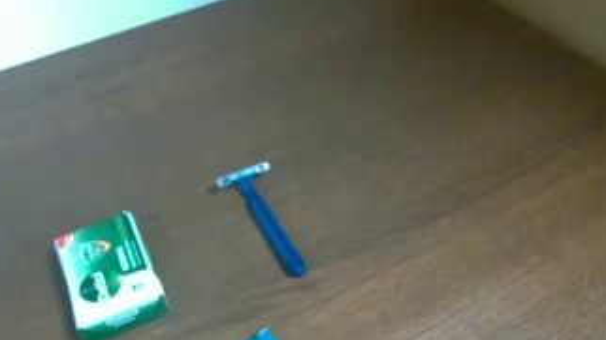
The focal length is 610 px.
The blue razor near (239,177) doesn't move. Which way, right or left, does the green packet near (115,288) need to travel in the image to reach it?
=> right
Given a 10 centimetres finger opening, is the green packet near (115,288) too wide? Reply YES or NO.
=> NO
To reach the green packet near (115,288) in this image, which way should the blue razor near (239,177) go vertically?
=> down
